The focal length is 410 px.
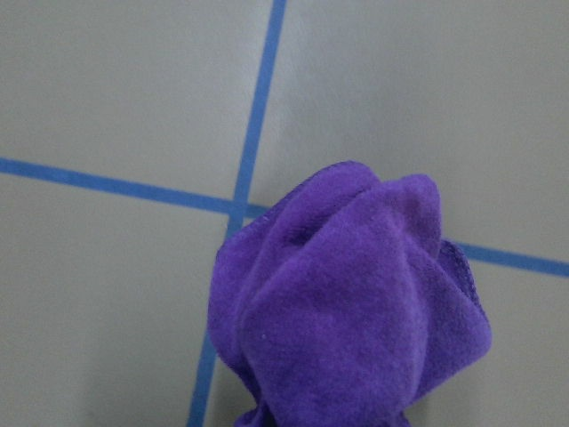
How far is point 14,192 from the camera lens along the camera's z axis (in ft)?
0.858

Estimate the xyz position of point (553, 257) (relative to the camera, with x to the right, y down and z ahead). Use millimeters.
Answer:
(175, 30, 267)

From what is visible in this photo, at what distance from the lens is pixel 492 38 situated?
0.949ft

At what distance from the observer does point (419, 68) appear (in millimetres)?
283

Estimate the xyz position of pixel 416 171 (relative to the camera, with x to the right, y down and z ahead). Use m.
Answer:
(0.087, -0.027, 0.272)

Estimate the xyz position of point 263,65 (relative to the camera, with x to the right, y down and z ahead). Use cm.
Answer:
(-1.4, -10.0, 27.9)

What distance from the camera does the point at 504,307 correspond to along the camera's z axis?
26.0 cm

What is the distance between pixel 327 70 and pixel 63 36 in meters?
0.182

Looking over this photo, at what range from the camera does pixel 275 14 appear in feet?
0.938

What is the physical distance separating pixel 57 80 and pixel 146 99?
0.061 metres

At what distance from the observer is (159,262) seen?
10.19 inches

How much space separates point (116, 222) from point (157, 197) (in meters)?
0.030

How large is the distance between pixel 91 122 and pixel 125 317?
12.9cm

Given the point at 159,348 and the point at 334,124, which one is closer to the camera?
the point at 159,348

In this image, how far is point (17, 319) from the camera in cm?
25.1

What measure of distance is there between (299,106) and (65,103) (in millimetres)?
155

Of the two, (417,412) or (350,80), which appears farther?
(350,80)

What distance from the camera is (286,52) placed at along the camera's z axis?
281 mm

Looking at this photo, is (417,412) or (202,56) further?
(202,56)

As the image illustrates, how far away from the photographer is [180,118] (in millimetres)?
272

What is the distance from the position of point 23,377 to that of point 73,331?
0.039 metres
